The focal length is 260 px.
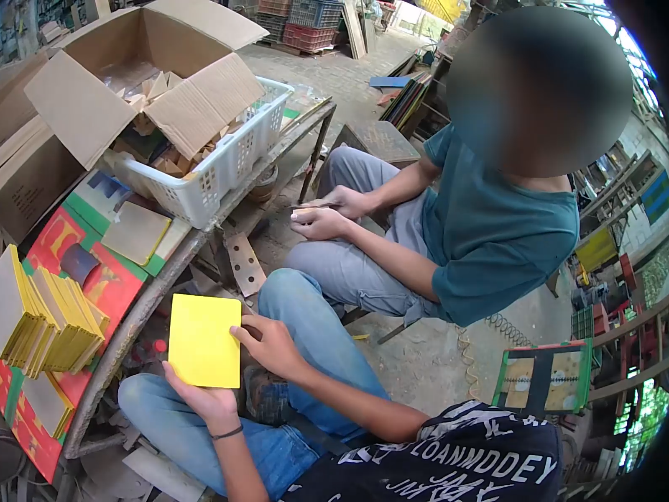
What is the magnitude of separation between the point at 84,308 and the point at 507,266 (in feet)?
2.34

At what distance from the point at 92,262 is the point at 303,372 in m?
0.47

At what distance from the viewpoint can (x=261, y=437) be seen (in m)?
0.34

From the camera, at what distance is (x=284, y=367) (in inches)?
12.63

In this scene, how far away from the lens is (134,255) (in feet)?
1.25

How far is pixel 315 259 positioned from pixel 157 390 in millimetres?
398

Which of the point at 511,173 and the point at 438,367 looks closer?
the point at 511,173

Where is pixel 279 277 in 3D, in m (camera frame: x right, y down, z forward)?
(-0.098, 0.047, 0.450)

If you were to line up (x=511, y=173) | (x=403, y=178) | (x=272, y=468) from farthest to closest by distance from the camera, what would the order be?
(x=403, y=178)
(x=511, y=173)
(x=272, y=468)

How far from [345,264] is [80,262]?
57.3cm

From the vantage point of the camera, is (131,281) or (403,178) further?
(403,178)

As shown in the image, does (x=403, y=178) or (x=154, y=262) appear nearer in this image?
(x=154, y=262)

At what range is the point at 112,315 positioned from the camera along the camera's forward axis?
1.064ft

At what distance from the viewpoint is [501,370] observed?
1.22 meters

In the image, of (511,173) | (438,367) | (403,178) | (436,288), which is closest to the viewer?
(511,173)

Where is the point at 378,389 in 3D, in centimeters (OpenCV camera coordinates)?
(8.6, 25.0, 41.6)

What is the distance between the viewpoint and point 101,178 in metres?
0.42

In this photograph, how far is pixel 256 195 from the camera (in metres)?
0.84

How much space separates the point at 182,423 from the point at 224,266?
42.6 cm

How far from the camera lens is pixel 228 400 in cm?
30.6

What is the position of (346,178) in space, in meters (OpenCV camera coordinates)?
(0.038, -0.221, 0.764)

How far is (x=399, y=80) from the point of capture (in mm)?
2376

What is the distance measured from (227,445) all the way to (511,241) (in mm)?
538
